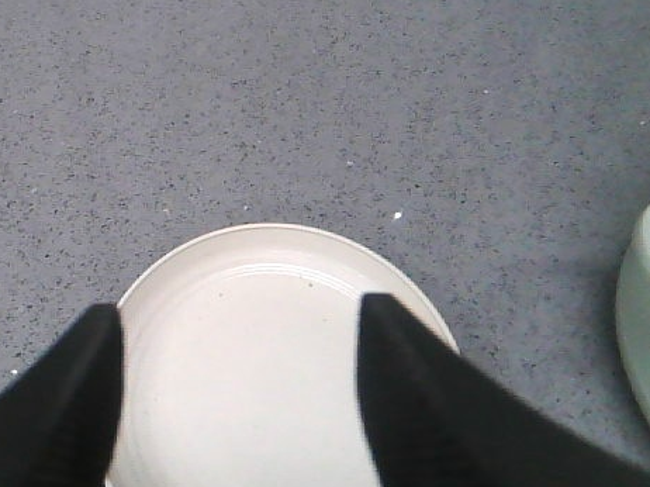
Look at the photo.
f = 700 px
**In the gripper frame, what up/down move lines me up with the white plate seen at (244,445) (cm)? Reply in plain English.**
The up/down offset of the white plate seen at (244,445) from the tool axis, in the gripper's own frame, is 18.9 centimeters down.

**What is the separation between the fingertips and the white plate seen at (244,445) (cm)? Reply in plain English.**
Measured from the fingertips, the white plate seen at (244,445) is 26.1 centimeters away.

